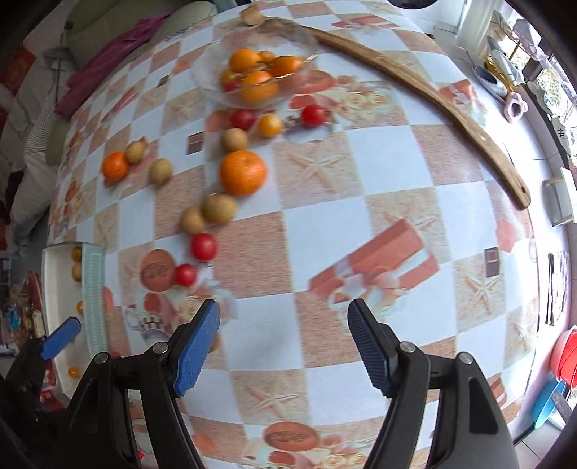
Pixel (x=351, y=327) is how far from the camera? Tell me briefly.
Looking through the camera, pixel (x=351, y=327) is about 10.4 centimetres away.

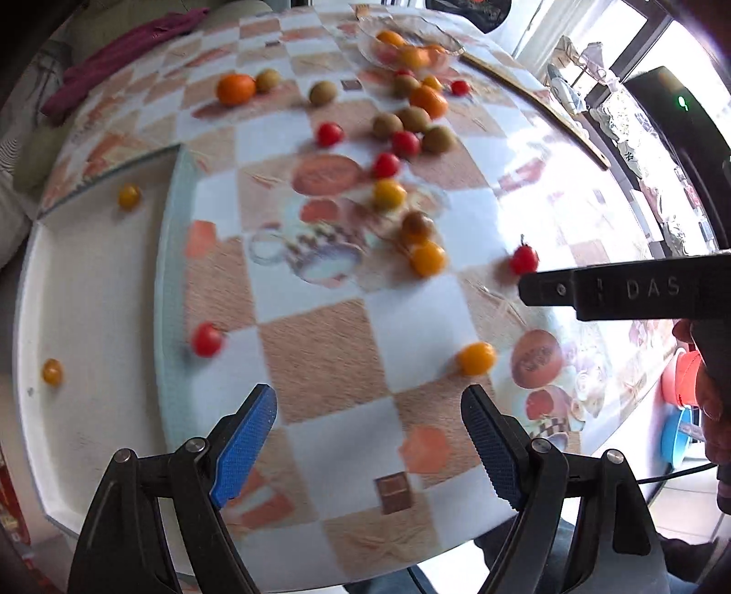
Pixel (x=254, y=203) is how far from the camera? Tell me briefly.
Looking through the camera, pixel (x=254, y=203) is about 17.6 centimetres away.

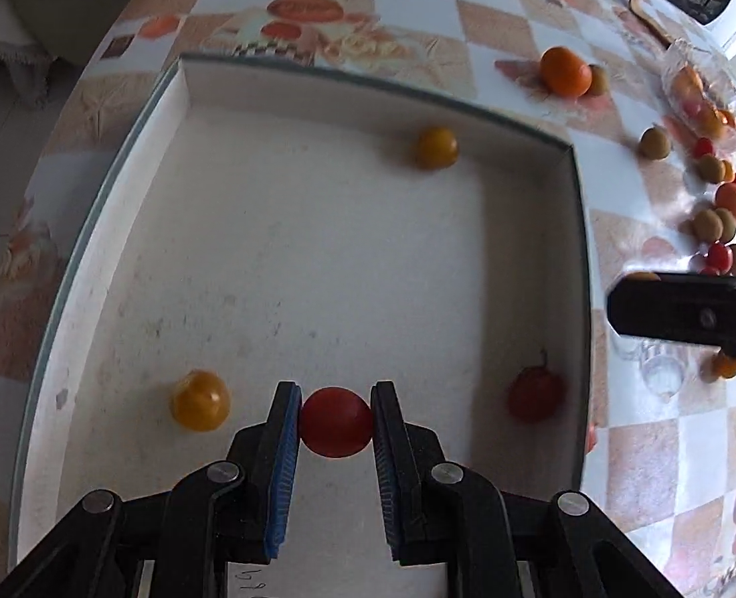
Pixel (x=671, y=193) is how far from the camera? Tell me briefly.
Looking through the camera, pixel (x=671, y=193) is about 24.4 centimetres away.

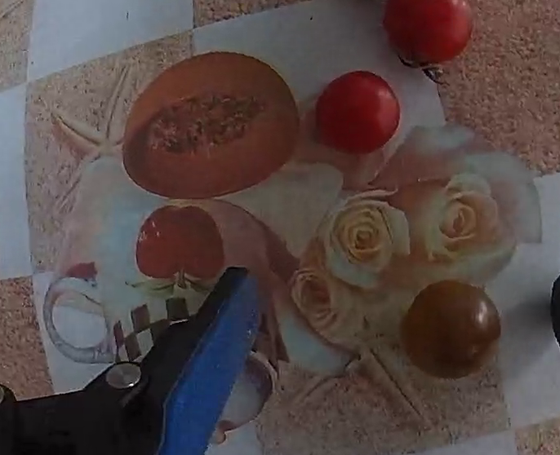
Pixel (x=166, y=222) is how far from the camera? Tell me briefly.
Looking through the camera, pixel (x=166, y=222) is about 13.8 centimetres away.

